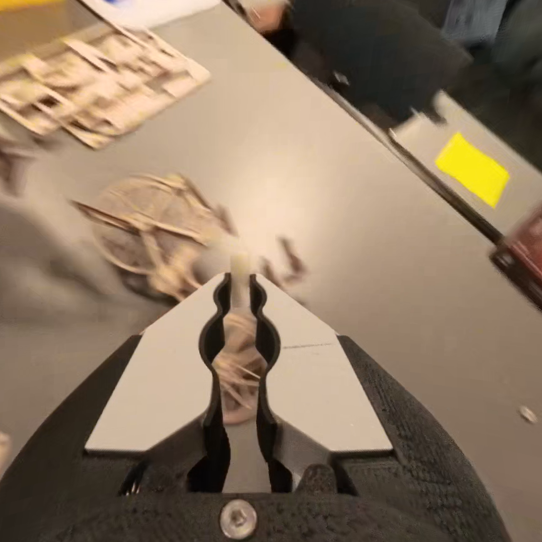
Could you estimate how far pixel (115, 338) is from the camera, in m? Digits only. 0.200
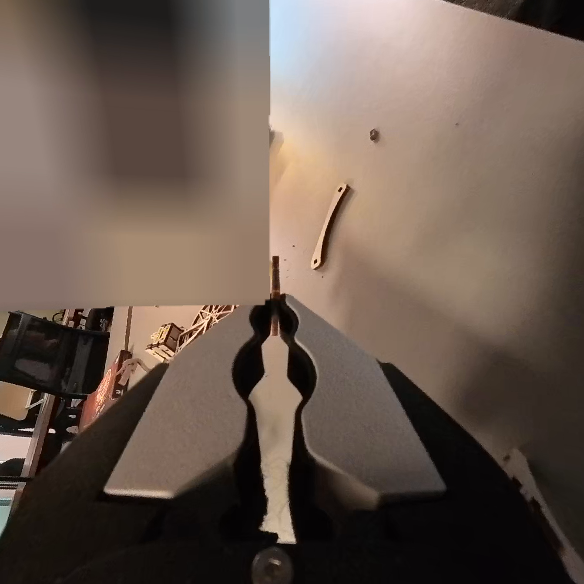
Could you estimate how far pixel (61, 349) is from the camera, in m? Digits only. 2.045
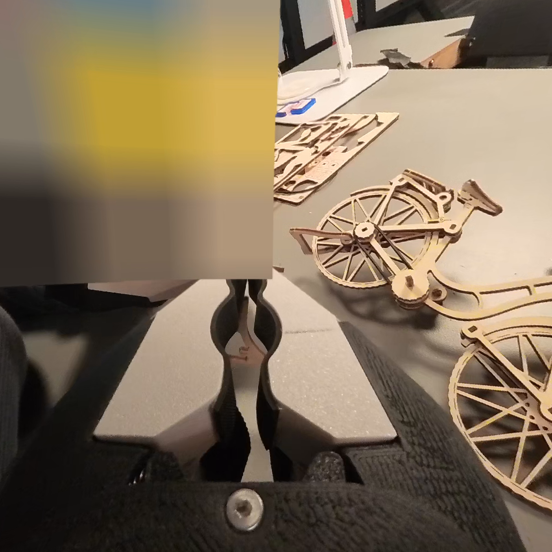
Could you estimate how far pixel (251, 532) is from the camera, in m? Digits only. 0.046
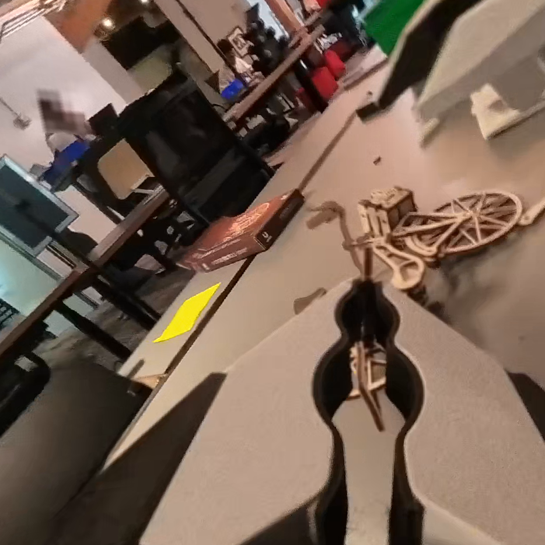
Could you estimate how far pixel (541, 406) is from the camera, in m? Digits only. 0.077
